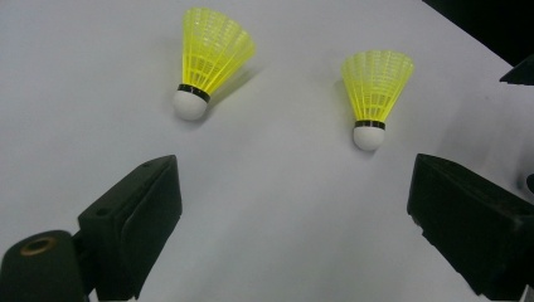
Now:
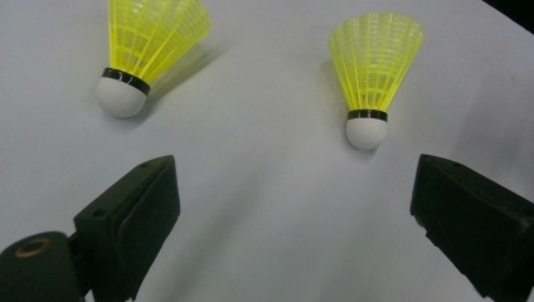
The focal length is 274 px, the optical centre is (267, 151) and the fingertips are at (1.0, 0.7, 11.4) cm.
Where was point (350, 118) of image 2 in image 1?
[357, 126]
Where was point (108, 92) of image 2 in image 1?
[182, 101]
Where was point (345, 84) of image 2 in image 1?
[354, 101]
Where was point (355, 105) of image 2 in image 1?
[361, 116]
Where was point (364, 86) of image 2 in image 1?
[368, 102]
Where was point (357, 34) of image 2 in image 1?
[364, 64]
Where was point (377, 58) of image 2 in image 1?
[378, 82]
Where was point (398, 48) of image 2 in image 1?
[394, 76]
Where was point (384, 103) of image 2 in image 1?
[383, 116]
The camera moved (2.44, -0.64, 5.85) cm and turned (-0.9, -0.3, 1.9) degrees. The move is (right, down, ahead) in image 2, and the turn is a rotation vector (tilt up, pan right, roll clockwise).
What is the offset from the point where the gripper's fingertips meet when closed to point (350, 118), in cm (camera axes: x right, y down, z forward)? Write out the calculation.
In image 1: (357, 126)
Lens distortion: small
Corrected for the turn = (357, 126) rotated by (0.9, 0.3, -1.9) degrees = (358, 119)
Disparity in x = 358 - 350 = 8 px, too small to triangulate
Depth by eye ≈ 18.3 cm
Right of the camera = (x - centre x) × depth / focal length = (350 - 267) × 18.3 / 274 = 5.5 cm
Down from the camera = (y - centre y) × depth / focal length = (118 - 151) × 18.3 / 274 = -2.2 cm
Offset = (right, down, depth) - fingertips = (5.5, -2.2, 18.3) - (1.0, 0.7, 11.4) = (4.5, -2.9, 6.9) cm
Is that point where the fingertips would close? no
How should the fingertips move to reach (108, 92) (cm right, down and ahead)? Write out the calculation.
In image 1: (182, 101)
Lens distortion: small
Corrected for the turn = (182, 101) rotated by (0.9, 0.3, -1.9) degrees = (182, 99)
Disparity in x = 182 - 108 = 74 px
Pixels from centre = 182 - 267 = -85 px
Depth = (focal length × move right - pixels from centre × move ahead) / disparity = (274 × 2.44 - (-85) × 5.85) / 74 = (668.56 - (-497.25)) / 74 = 1165.81 / 74 = 15.8 cm
Right of the camera = (x - centre x) × depth / focal length = (108 - 267) × 15.8 / 274 = -9.2 cm
Down from the camera = (y - centre y) × depth / focal length = (92 - 151) × 15.8 / 274 = -3.4 cm
Offset = (right, down, depth) - fingertips = (-9.2, -3.4, 15.8) - (1.0, 0.7, 11.4) = (-10.2, -4.1, 4.4) cm
Is that point where the fingertips would close? no
